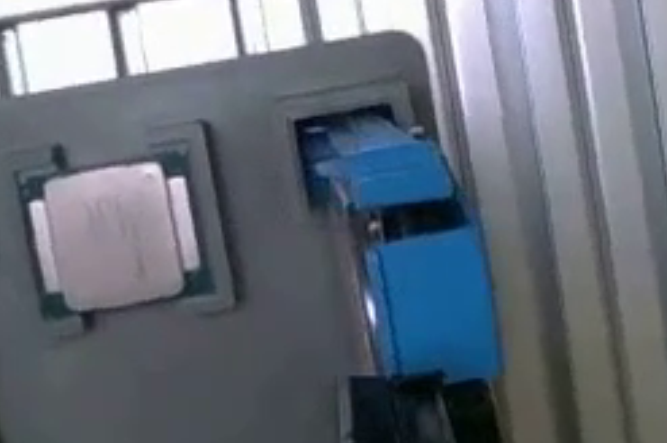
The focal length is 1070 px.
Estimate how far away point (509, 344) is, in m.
0.34
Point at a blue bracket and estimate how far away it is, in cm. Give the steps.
Position in the image: (379, 174)
Opposite edges: (359, 268), (474, 220)
Span in pixels = sqrt((474 - 359)^2 + (268 - 220)^2) = 125 px
Actual span ≈ 2.2 cm
Distance = focal length * actual span / span in pixels = 1070 * 2.2 / 125 = 18.8 cm
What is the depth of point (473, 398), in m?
0.17
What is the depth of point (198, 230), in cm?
32.6
